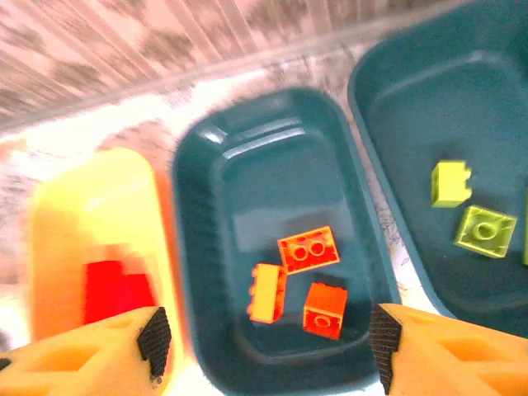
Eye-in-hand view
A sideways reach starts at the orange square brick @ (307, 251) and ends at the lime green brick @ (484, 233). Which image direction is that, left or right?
right
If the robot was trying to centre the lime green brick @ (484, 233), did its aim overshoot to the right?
no
